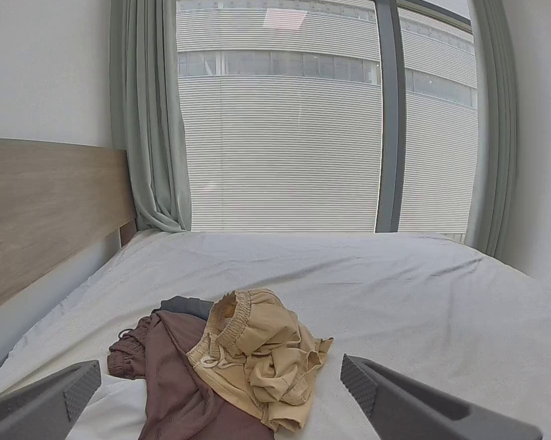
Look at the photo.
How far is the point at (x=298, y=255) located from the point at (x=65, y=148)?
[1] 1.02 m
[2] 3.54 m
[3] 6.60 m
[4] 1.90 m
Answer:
1
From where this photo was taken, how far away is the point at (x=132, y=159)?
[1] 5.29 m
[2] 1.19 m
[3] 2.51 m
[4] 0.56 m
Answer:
2
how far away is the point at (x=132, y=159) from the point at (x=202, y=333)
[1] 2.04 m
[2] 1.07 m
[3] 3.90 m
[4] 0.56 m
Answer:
2
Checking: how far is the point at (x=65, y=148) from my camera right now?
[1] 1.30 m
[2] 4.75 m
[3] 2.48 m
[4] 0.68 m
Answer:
4
